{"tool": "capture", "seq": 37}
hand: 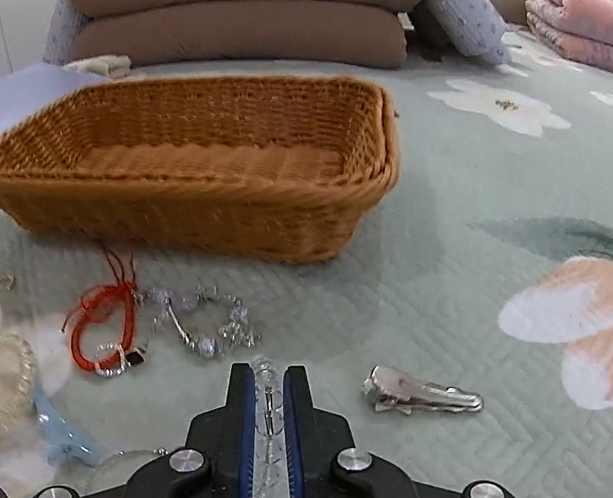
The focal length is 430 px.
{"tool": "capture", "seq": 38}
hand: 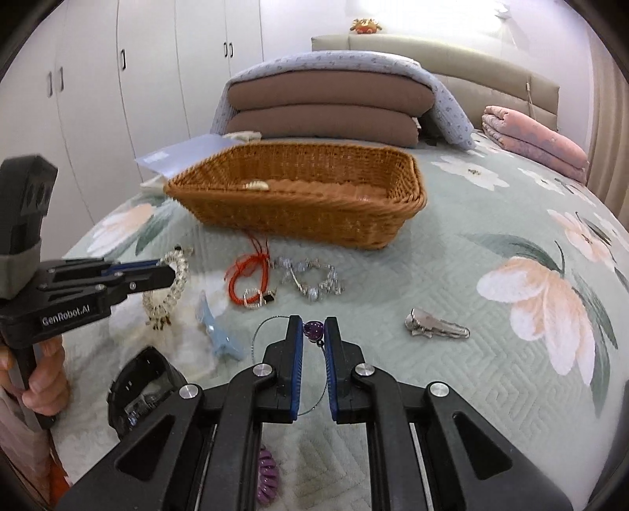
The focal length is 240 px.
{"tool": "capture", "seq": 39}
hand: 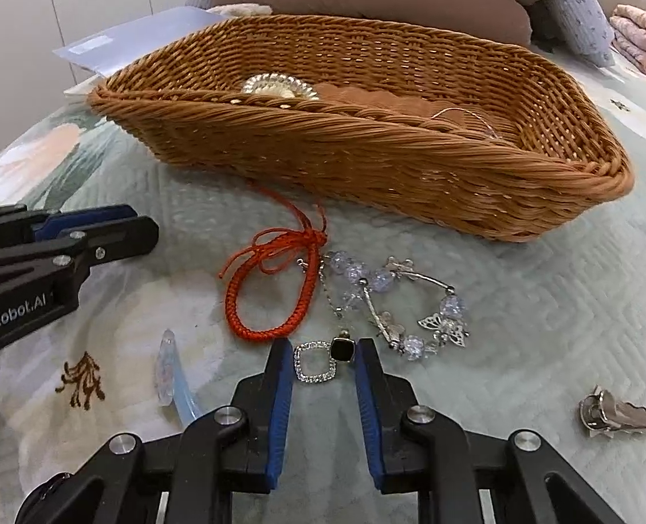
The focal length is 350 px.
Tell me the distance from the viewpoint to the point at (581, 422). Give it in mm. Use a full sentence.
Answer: Seen from the camera, the point at (581, 422) lies at a depth of 99 mm.
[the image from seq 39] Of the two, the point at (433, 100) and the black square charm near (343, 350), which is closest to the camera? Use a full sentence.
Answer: Depth-wise, of the point at (433, 100) and the black square charm near (343, 350), the nearer is the black square charm near (343, 350).
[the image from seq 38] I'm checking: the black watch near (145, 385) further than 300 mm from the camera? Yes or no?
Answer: no
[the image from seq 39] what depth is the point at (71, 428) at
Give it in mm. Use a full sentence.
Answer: The camera sees the point at (71, 428) at a depth of 104 mm.
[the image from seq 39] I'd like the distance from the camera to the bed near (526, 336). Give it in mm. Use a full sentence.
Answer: The picture puts the bed near (526, 336) at a depth of 126 mm.
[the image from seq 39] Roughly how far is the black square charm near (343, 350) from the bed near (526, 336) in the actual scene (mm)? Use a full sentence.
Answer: Measured point to point, the black square charm near (343, 350) and the bed near (526, 336) are 77 mm apart.
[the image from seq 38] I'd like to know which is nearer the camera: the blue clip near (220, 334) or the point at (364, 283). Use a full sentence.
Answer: Between the blue clip near (220, 334) and the point at (364, 283), the one more in the foreground is the blue clip near (220, 334).
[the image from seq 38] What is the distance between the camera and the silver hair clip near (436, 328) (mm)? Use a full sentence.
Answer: The silver hair clip near (436, 328) lies at roughly 153 mm from the camera.
